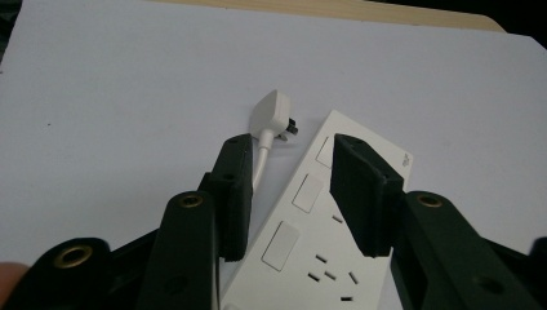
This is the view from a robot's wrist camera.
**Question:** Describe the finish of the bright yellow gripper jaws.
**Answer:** The jaws are black, not yellow.

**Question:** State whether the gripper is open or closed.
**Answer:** open

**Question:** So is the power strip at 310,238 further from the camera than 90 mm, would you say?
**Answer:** yes

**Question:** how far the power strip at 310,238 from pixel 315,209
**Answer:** approx. 21 mm

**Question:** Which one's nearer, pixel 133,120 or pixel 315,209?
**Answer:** pixel 315,209

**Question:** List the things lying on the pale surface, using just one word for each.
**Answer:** plug, cable, extension

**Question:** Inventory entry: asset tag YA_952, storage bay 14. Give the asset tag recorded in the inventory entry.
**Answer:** YA_952

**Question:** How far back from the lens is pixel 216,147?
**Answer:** approx. 232 mm

